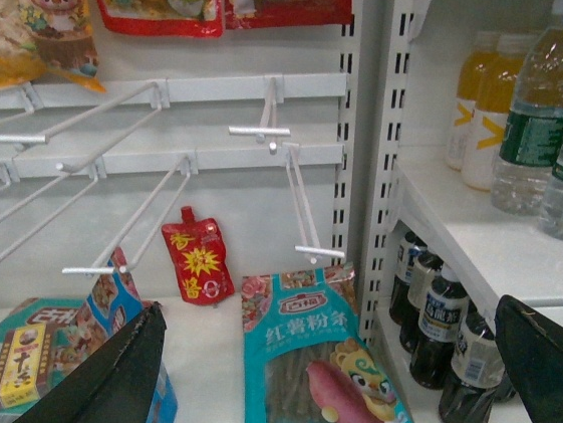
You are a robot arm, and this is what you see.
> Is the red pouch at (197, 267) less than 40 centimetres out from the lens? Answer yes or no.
No
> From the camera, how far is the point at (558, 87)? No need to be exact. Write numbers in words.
Thirty-nine centimetres
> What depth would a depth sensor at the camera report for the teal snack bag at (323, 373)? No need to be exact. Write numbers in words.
Forty-nine centimetres
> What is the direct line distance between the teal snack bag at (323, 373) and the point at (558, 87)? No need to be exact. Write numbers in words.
Forty centimetres
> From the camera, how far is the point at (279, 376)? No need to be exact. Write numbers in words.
Fifty-one centimetres
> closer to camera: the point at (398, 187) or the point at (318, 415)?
The point at (318, 415)
